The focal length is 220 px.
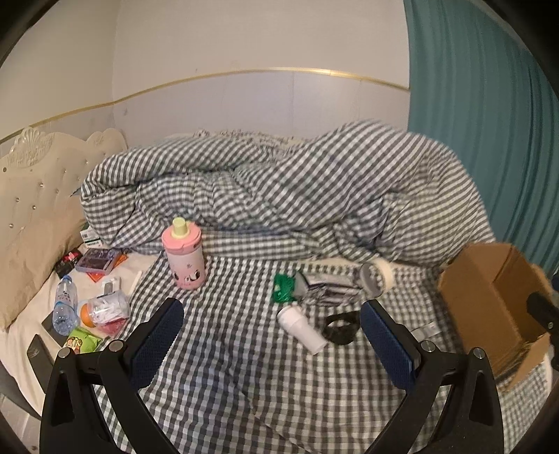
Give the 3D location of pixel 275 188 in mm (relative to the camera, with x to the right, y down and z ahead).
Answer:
(9, -105, 443)

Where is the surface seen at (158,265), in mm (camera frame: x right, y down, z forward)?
(-286, 66, 492)

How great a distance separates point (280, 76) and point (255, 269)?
1.090 meters

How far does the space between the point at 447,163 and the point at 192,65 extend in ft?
4.609

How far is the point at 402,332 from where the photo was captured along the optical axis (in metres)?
0.073

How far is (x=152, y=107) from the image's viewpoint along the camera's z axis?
1098mm

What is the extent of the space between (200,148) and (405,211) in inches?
20.66

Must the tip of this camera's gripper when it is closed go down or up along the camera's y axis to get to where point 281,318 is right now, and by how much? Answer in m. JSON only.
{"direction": "down", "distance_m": 0.102}

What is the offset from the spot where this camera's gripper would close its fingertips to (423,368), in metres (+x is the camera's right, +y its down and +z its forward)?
(0.054, 0.011, -0.079)

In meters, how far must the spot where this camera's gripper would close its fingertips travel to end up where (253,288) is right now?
0.333

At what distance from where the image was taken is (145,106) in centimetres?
109.3

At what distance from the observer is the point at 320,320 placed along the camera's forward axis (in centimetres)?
38.1

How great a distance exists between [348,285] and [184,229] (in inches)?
12.96

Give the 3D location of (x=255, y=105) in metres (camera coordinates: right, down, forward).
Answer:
(-0.093, -0.775, 1.075)

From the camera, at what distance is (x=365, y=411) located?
0.733ft

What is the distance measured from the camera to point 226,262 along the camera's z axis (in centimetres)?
51.8

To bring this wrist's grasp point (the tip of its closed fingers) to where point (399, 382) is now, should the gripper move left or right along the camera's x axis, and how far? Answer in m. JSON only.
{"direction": "right", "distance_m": 0.051}

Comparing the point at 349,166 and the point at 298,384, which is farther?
the point at 349,166

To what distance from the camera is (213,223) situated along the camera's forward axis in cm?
49.3

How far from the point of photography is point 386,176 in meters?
0.404

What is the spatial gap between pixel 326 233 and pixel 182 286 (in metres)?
0.360

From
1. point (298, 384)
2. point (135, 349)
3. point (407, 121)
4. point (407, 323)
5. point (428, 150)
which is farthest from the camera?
point (407, 121)

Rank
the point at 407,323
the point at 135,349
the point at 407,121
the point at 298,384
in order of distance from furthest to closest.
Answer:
the point at 407,121, the point at 407,323, the point at 298,384, the point at 135,349

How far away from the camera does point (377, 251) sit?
1.637 feet

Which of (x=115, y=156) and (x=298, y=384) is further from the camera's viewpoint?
(x=115, y=156)

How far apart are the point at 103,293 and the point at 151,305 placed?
0.150 m
